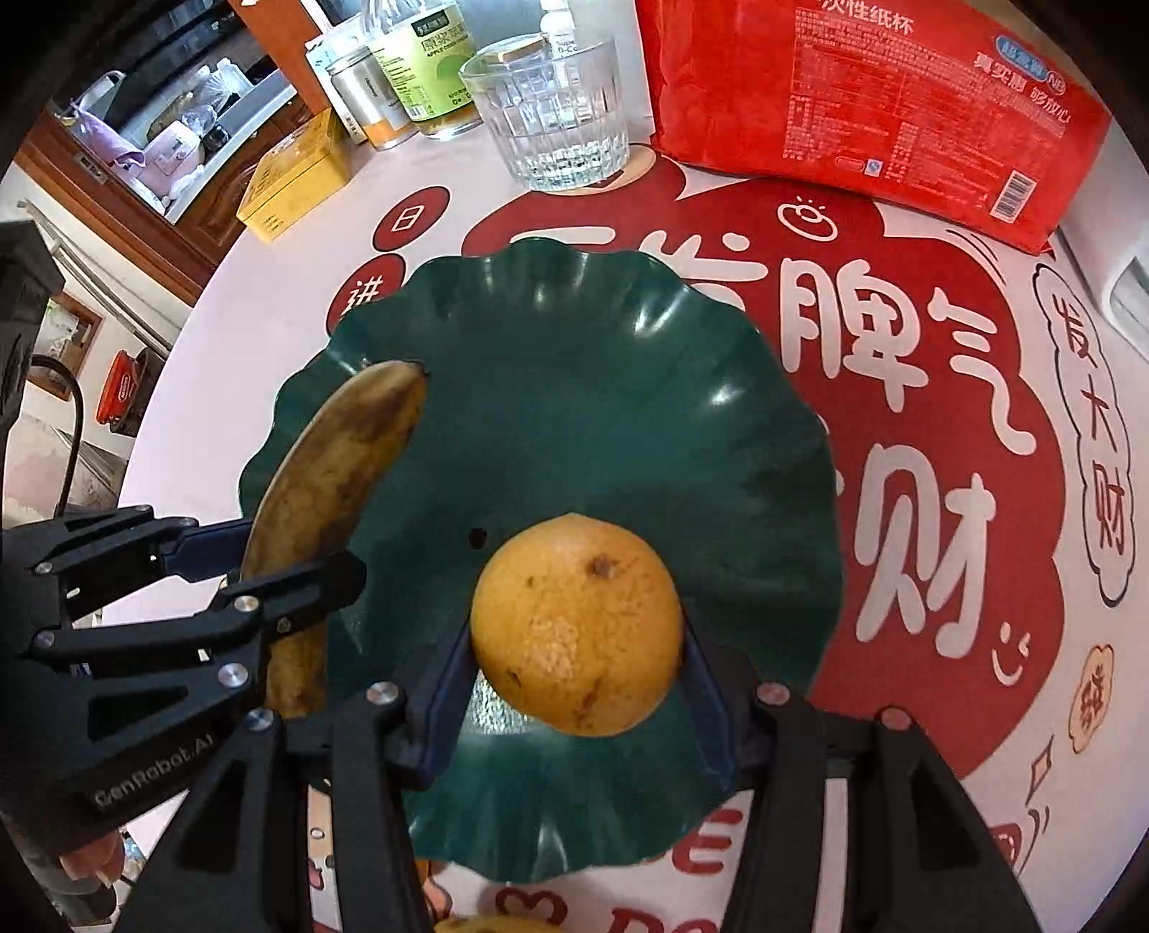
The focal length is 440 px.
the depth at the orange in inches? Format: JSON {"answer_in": 3.4}
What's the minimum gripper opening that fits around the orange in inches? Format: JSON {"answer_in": 2.0}
